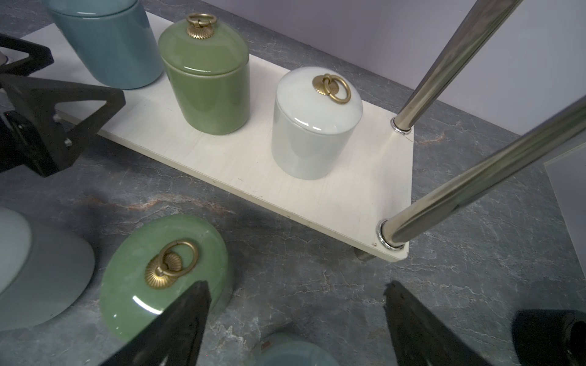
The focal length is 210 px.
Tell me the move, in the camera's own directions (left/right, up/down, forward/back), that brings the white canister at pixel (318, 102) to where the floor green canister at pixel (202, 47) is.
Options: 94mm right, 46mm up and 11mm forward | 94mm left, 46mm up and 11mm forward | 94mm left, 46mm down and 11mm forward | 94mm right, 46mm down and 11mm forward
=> 94mm left, 46mm up and 11mm forward
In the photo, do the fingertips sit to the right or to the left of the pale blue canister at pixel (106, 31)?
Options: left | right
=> right
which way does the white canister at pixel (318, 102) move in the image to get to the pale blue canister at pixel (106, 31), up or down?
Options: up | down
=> up
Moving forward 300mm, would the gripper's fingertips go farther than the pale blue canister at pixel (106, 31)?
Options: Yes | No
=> Yes
